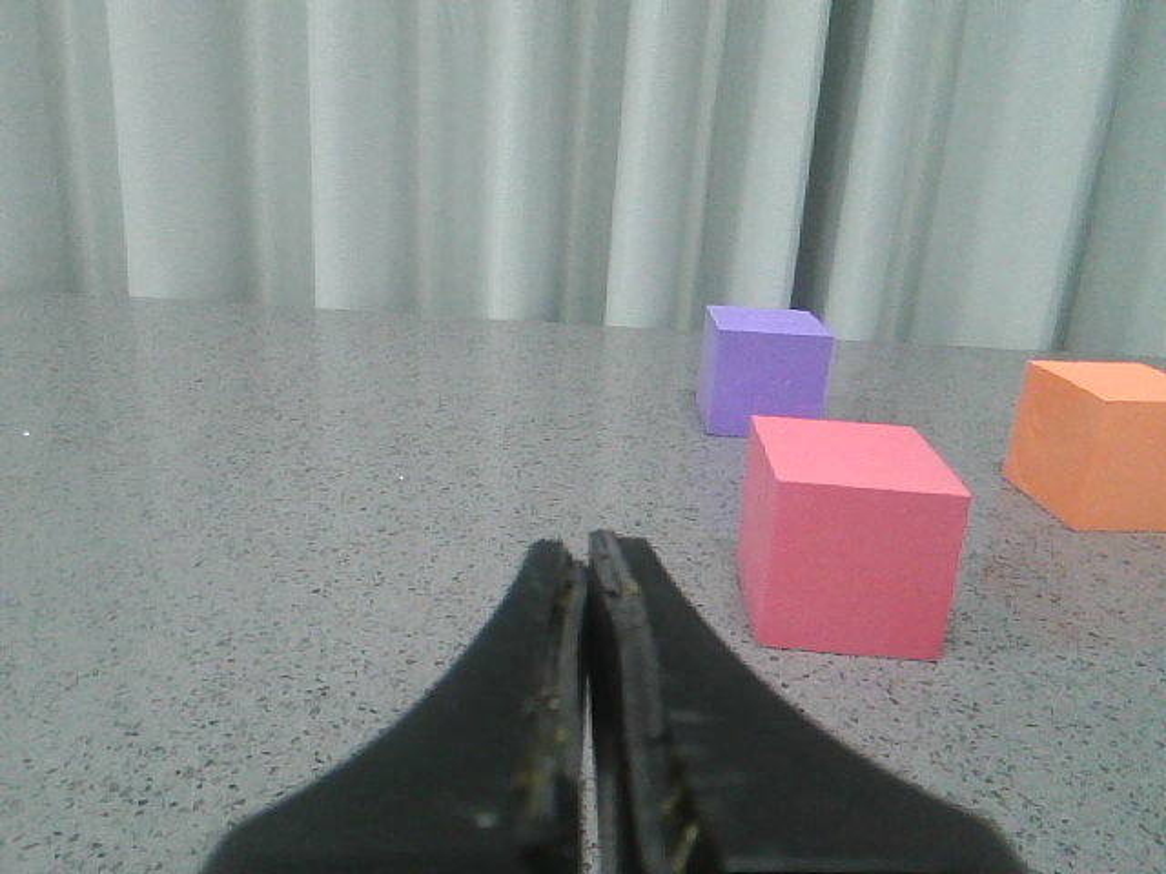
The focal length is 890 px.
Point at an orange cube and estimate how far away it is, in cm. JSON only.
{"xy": [1092, 441], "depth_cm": 39.2}
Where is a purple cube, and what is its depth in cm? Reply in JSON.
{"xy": [762, 368], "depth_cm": 47.6}
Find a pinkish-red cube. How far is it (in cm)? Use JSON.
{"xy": [849, 534], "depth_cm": 28.5}
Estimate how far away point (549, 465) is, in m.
0.435
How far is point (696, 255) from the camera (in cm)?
73.6
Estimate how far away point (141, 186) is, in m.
0.678
